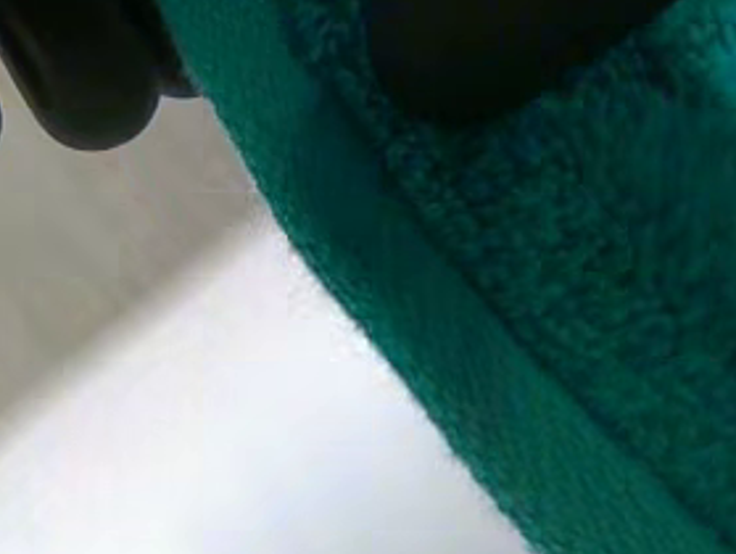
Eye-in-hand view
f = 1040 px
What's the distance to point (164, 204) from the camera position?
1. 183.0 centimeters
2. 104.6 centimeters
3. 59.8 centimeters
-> 3
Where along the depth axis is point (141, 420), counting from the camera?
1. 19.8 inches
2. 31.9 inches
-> 1
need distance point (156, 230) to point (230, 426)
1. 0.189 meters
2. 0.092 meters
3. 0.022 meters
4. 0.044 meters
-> 1
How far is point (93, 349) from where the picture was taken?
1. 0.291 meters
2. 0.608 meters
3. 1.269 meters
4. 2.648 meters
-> 2
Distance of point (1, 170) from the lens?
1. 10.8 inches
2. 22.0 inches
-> 2
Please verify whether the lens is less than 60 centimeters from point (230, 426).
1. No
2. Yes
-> 2
